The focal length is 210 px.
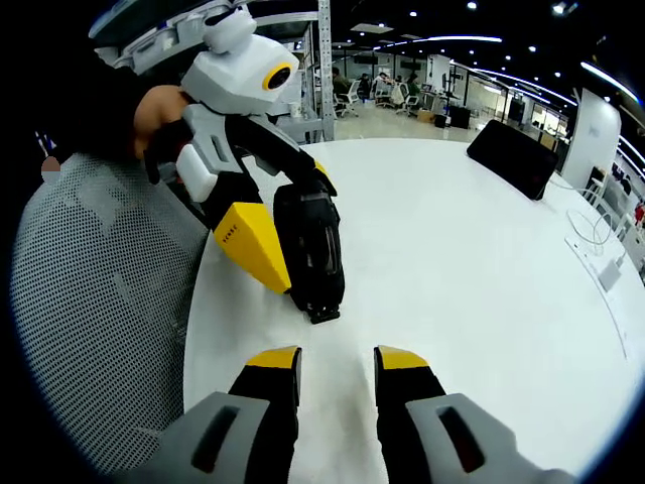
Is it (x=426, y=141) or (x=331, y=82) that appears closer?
(x=426, y=141)

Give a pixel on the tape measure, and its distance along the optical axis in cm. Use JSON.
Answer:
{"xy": [307, 253], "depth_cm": 14.1}

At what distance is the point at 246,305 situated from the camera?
179mm

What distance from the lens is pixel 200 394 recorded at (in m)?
0.116

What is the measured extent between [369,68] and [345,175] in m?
5.524

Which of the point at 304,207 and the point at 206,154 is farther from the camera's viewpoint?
the point at 304,207

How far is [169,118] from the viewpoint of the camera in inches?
3.50

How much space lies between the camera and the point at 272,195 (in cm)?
30.8

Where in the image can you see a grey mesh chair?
(92, 304)

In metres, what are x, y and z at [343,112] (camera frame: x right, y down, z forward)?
(0.237, -2.557, 3.459)

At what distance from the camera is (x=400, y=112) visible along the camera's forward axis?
3899mm

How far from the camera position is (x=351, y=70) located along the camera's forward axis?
12.500 feet

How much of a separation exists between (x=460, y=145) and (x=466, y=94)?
5236mm

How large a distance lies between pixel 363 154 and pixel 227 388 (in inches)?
17.10

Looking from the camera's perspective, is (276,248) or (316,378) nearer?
(276,248)

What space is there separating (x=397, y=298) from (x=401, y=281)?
0.063 ft

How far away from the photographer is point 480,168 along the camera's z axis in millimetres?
376

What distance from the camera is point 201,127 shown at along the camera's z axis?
0.304 ft

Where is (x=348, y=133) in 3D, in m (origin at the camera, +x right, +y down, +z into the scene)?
(0.249, -1.617, 2.717)
